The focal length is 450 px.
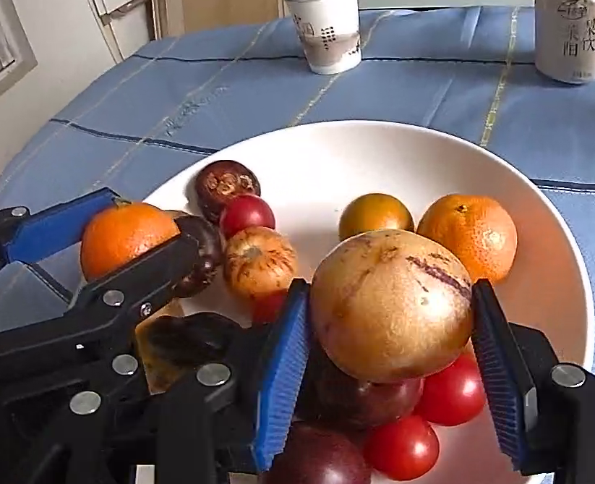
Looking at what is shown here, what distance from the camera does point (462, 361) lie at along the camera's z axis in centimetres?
15.2

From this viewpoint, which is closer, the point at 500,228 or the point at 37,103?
the point at 500,228

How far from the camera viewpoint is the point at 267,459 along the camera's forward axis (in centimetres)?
7.4

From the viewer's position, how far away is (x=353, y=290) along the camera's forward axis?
0.111 meters

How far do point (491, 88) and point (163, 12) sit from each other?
4.593 ft

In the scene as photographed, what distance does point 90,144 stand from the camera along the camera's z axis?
0.448 metres

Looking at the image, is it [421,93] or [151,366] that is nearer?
[151,366]

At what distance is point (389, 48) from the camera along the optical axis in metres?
0.410

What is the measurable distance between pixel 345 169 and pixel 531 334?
0.641 ft

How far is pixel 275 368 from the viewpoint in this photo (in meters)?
0.089

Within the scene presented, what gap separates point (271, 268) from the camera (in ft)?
0.689

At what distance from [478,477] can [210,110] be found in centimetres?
38.4

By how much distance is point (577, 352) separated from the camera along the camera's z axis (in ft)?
0.449

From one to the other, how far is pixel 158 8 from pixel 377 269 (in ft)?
5.201

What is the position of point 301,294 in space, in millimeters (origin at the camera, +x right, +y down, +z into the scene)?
(1, 14, 122)

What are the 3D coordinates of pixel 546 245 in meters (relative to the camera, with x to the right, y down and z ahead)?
(0.109, 0.004, 0.176)

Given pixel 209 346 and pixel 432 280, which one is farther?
pixel 209 346

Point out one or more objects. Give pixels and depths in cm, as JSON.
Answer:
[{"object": "paper cup", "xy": [327, 24], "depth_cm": 36.6}, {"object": "white plate", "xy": [557, 265], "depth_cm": 16.7}, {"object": "tan-yellow passion fruit", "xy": [391, 304], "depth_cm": 10.6}, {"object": "drink can", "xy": [573, 24], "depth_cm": 25.6}]
